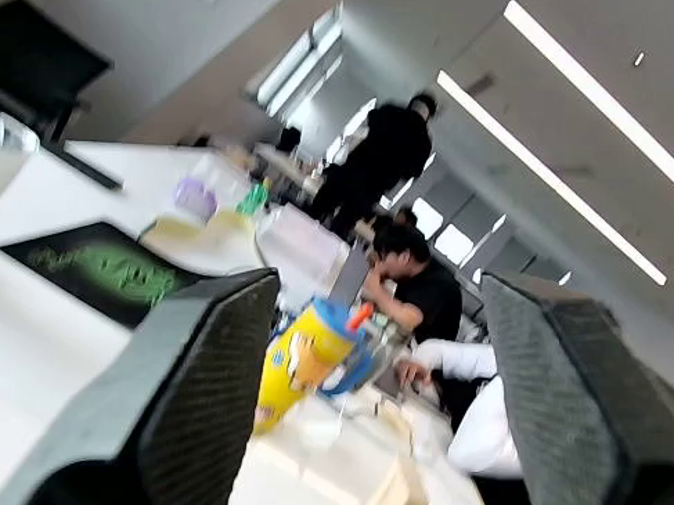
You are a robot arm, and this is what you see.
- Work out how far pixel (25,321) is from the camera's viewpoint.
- 50.7 cm
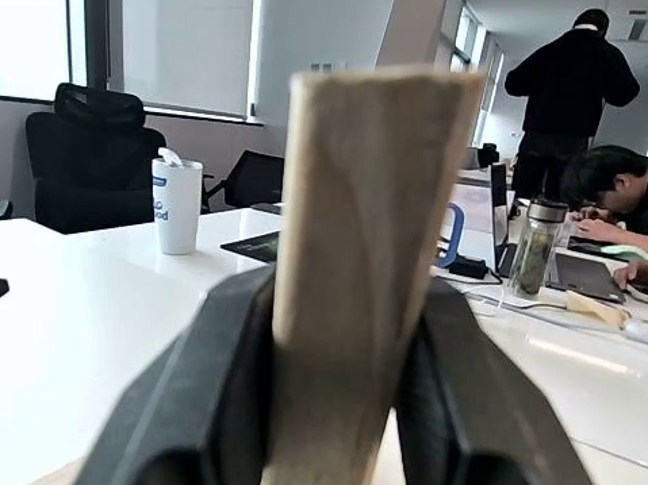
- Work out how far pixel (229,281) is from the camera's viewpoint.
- 7.7 cm
